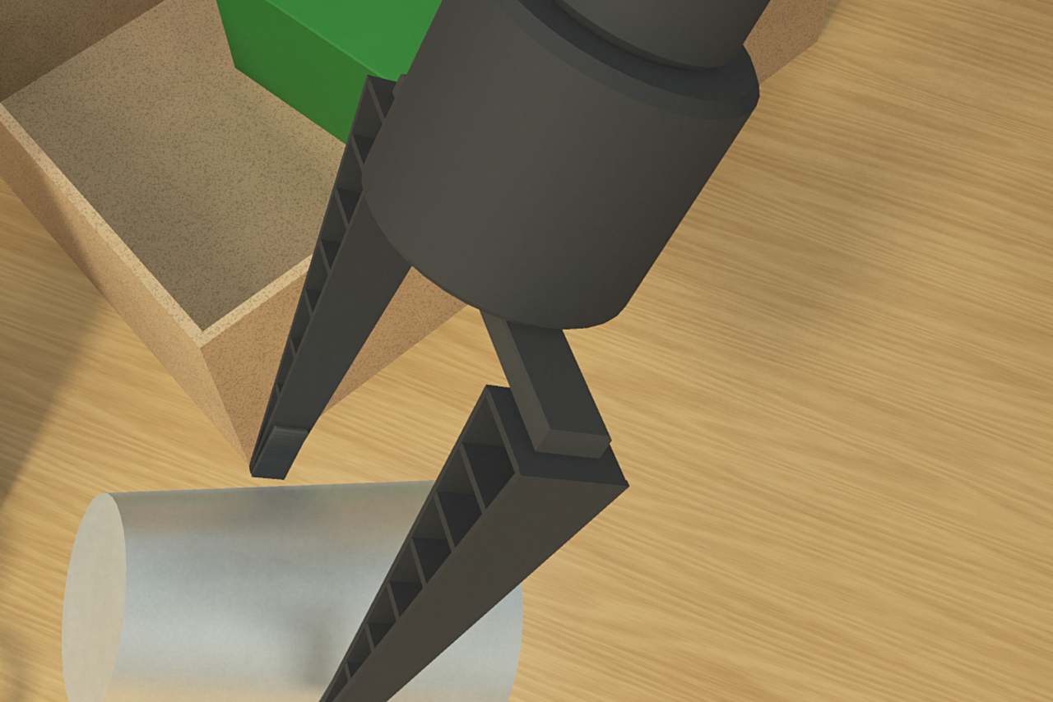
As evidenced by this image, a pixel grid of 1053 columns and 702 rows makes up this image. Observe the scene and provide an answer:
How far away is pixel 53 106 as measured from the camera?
0.769m

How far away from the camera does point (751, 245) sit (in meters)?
0.732

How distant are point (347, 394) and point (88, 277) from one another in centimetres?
14.5

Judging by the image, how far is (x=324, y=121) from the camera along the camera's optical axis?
75.2 centimetres

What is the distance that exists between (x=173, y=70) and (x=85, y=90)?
47 millimetres

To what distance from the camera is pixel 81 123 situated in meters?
0.763

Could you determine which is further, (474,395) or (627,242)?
(474,395)

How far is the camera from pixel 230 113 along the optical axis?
2.514 ft

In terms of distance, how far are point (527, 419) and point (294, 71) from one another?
0.502m

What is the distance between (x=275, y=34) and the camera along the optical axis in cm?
71.5

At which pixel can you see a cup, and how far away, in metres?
(252, 597), 0.338 metres

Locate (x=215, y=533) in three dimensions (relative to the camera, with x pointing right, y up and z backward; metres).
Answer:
(-0.073, -0.043, -0.342)

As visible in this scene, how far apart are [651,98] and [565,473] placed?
0.225 ft

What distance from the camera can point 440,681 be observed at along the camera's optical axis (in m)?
0.357

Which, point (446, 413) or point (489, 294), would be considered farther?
point (446, 413)

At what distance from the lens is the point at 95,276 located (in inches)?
27.38

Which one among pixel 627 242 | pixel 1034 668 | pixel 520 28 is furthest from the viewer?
pixel 1034 668

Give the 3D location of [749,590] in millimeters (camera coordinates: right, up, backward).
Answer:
(99, -107, -649)
